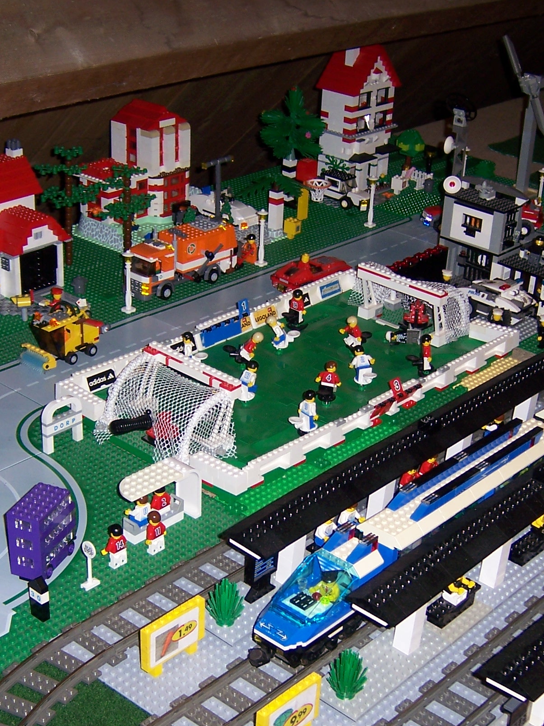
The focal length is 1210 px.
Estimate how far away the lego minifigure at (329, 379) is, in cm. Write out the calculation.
Endpoints: (327, 361), (331, 401)
Actual size ≈ 4.7 cm
Size in pixels = √((331 - 327)² + (401 - 361)²) = 40 px
Depth = focal length · actual size / size in pixels = 1210 · 4.7 / 40 = 142.2 cm
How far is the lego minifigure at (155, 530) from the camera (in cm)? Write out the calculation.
Endpoints: (155, 510), (154, 554)
Actual size ≈ 4.2 cm
Size in pixels = √((155 - 154)² + (554 - 510)²) = 44 px
Depth = focal length · actual size / size in pixels = 1210 · 4.2 / 44 = 115.5 cm
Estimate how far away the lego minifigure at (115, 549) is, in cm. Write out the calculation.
Endpoints: (114, 523), (114, 569)
Actual size ≈ 4.1 cm
Size in pixels = 569 - 523 = 46 px
Depth = focal length · actual size / size in pixels = 1210 · 4.1 / 46 = 107.8 cm
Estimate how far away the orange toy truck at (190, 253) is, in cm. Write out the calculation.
Endpoints: (129, 275), (237, 240)
Actual size ≈ 16.1 cm
Size in pixels = √((237 - 129)² + (275 - 240)²) = 114 px
Depth = focal length · actual size / size in pixels = 1210 · 16.1 / 114 = 170.9 cm
